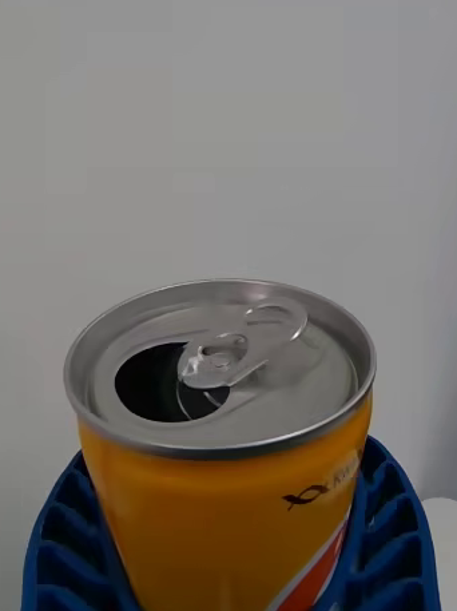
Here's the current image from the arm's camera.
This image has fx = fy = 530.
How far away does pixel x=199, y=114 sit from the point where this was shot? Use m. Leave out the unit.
0.241
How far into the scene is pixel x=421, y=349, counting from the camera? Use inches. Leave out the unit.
19.5
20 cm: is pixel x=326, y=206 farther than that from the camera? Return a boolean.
true
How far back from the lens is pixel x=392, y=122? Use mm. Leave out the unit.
361
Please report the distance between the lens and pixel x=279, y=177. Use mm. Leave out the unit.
289
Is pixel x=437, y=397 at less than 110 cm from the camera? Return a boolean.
true
